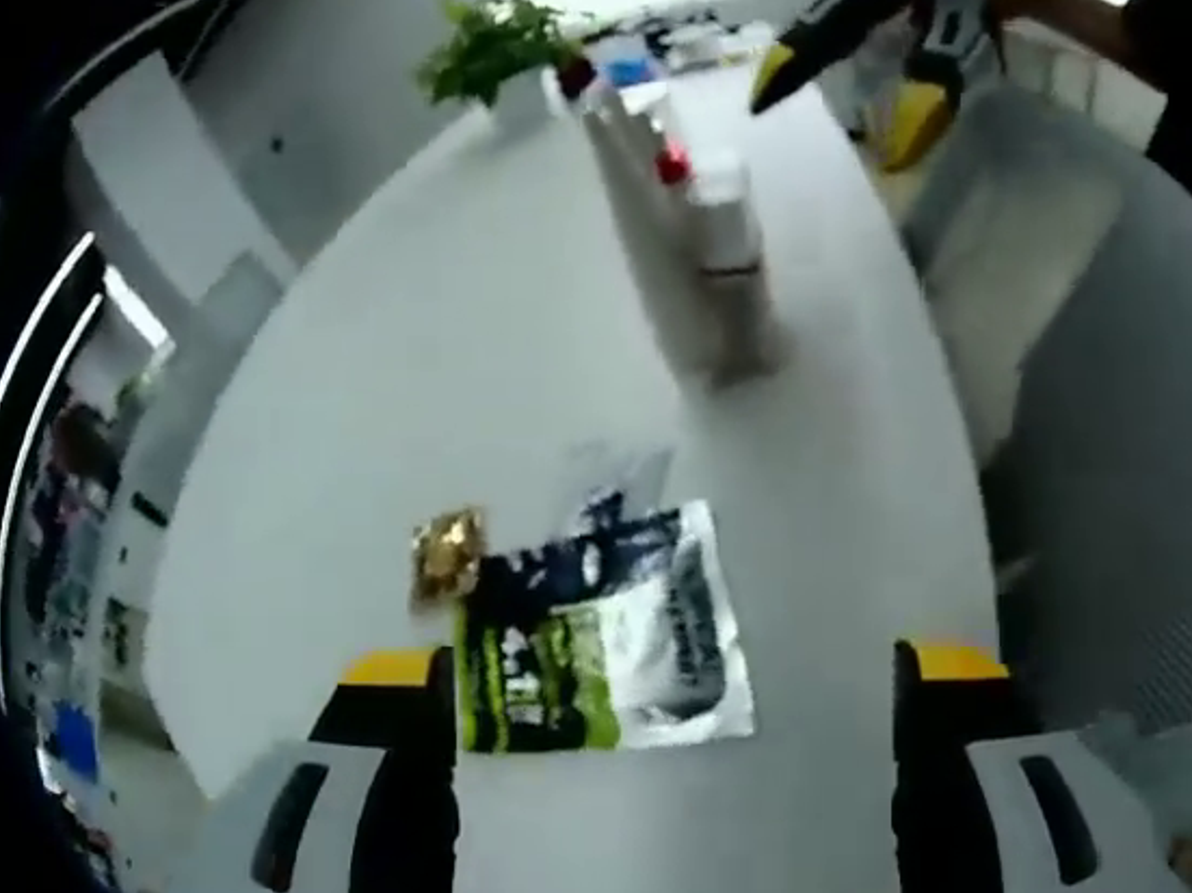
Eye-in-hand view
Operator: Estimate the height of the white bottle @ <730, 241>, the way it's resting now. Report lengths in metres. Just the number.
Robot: 0.118
